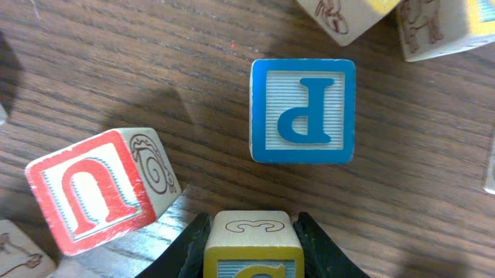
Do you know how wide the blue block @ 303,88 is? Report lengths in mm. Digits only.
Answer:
30
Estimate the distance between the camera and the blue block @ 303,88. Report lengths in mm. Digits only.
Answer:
71
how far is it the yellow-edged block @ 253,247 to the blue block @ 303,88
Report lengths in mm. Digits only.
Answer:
47
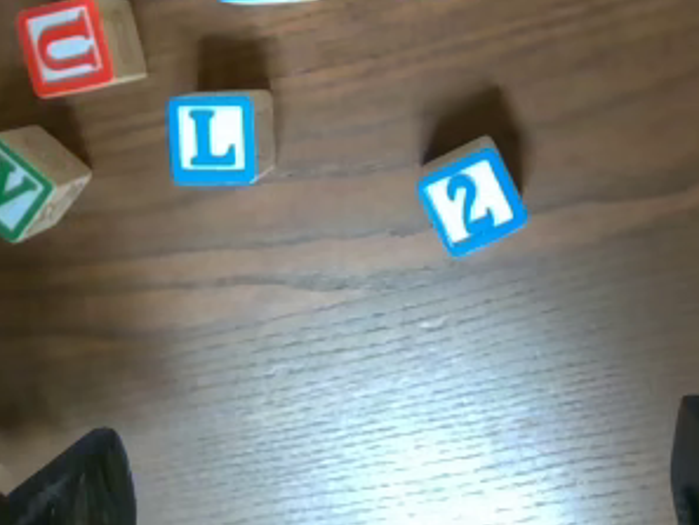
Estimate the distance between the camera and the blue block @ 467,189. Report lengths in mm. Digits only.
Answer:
257
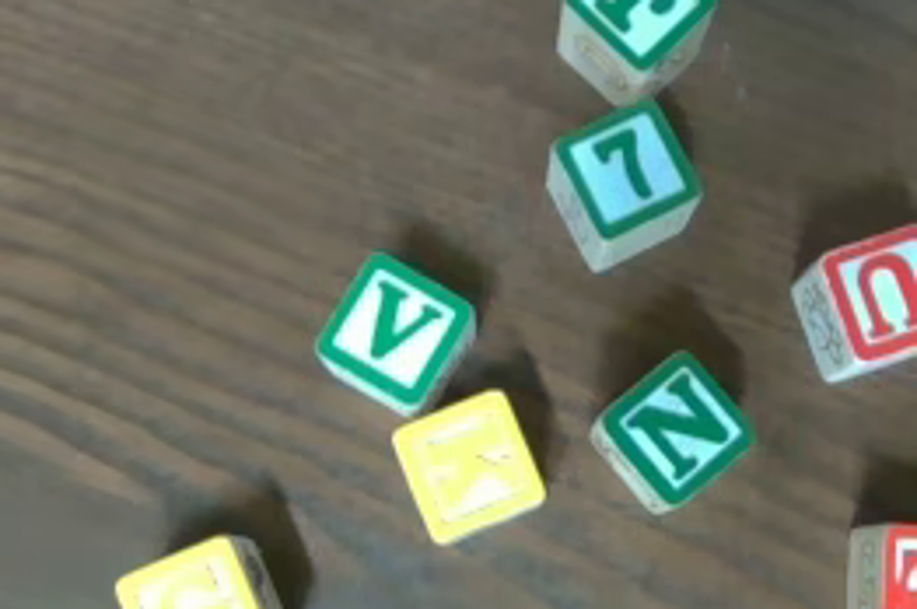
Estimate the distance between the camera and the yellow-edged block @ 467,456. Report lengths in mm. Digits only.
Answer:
281
